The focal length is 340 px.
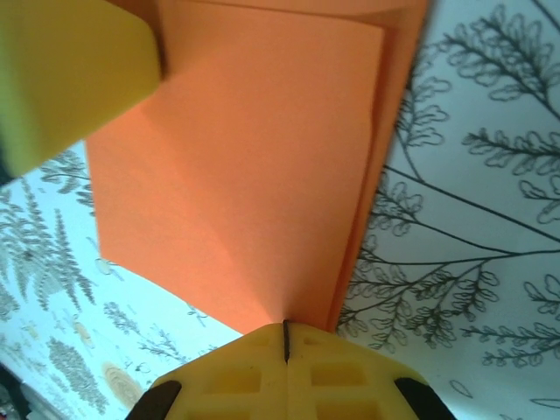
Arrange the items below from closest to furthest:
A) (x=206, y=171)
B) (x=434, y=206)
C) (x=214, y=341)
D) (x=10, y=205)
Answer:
(x=434, y=206)
(x=206, y=171)
(x=214, y=341)
(x=10, y=205)

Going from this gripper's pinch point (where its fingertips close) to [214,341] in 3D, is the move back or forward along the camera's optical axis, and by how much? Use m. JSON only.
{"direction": "forward", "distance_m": 0.029}

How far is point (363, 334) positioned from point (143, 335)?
4.11 inches

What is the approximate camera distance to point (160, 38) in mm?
79

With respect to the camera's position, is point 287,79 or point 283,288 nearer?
point 287,79

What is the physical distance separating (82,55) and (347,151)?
0.052 metres

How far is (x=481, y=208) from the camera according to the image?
61 millimetres

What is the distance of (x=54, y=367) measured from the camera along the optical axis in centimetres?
23.9

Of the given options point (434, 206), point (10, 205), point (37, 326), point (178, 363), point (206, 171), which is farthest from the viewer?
point (37, 326)

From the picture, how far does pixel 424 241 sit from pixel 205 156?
0.182 feet

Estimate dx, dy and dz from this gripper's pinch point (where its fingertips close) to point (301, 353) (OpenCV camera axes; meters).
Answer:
(0.003, -0.005, -0.021)

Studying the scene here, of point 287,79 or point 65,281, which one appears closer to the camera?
point 287,79

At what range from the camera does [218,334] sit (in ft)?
0.391

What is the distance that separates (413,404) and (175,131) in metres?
0.079

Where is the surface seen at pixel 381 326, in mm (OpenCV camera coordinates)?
(24, 29, 83)

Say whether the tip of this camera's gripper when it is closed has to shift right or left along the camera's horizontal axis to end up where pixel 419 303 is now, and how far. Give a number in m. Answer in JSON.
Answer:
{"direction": "right", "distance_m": 0.029}

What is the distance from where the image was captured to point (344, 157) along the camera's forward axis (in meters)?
0.069

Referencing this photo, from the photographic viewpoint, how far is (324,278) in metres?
0.084

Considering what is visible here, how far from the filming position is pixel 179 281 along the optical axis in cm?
11.7

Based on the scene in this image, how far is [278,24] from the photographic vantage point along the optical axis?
0.212 ft

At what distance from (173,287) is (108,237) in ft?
0.109

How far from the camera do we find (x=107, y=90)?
0.220 ft

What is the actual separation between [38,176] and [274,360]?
0.128 m

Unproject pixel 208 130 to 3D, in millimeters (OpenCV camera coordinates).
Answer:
(-18, -19, 83)

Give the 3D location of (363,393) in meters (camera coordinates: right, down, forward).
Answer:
(0.014, 0.031, 0.058)

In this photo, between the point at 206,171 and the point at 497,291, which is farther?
the point at 206,171

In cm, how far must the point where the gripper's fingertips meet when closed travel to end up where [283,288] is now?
1.5
